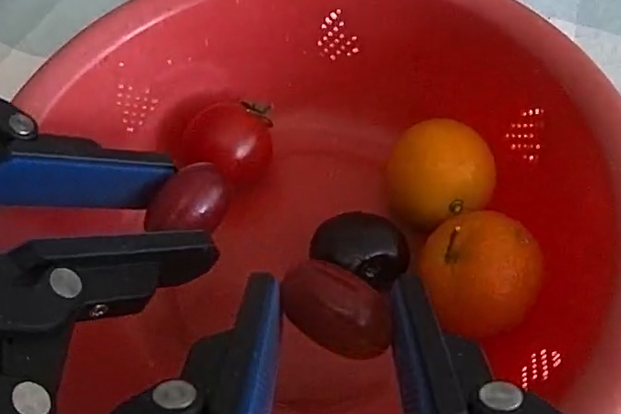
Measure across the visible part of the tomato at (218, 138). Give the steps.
Real size: about 3.3 cm
Edge pixels: (184, 131), (272, 151)
Size in the image = sqrt((272 - 184)^2 + (151 - 131)^2) = 90 px
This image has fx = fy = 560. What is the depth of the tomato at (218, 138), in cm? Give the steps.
Depth = focal length * real size / size in the image = 560 * 3.3 / 90 = 20.5 cm
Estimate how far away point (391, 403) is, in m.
0.152
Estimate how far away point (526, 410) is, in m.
0.073
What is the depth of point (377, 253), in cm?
16.2
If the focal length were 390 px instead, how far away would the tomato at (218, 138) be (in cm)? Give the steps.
Depth = focal length * real size / size in the image = 390 * 3.3 / 90 = 14.3 cm
